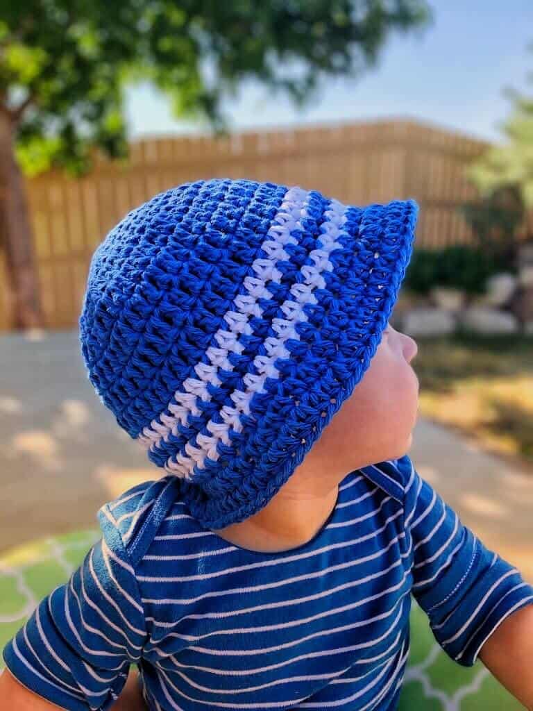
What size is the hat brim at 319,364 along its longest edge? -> ~0.185 m.
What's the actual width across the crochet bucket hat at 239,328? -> ~0.155 m.
